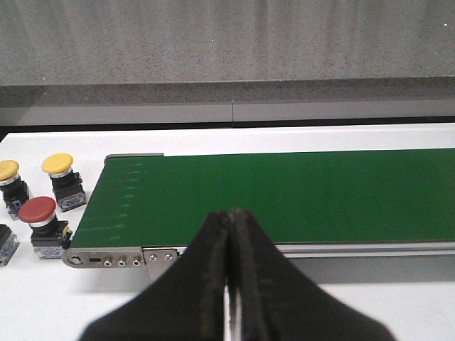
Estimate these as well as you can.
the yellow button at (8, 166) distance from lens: 44.9 centimeters
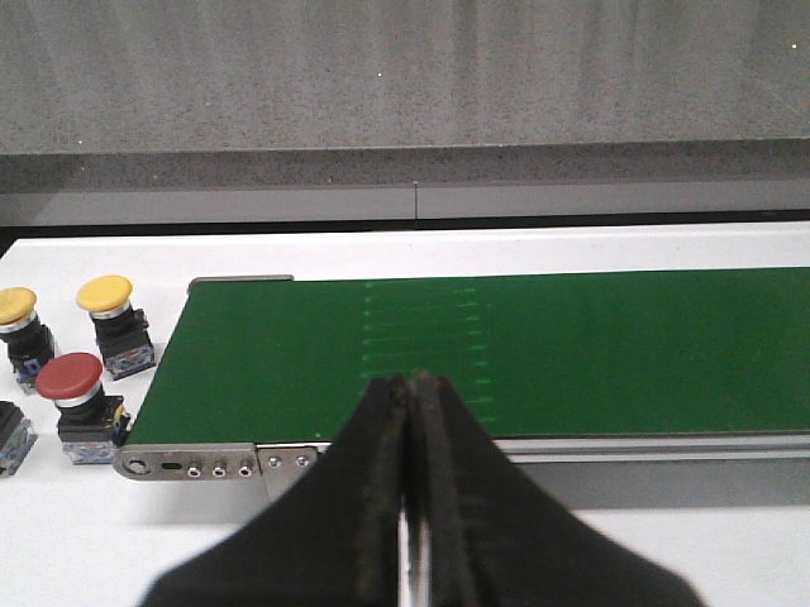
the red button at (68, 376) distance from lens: 38.8 centimeters
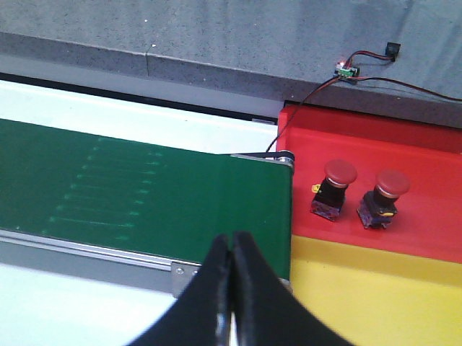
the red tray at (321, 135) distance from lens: 58.3 centimeters
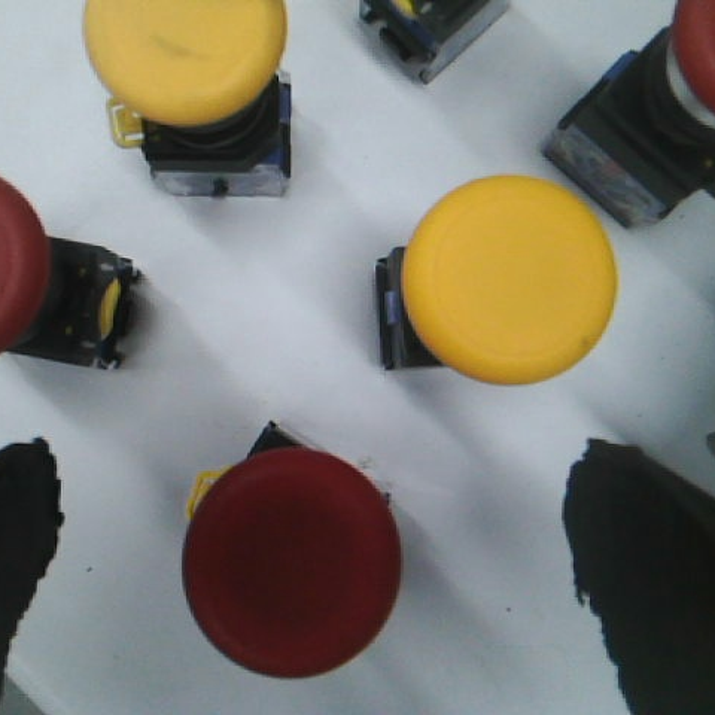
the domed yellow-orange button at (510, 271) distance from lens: 13.0 centimeters
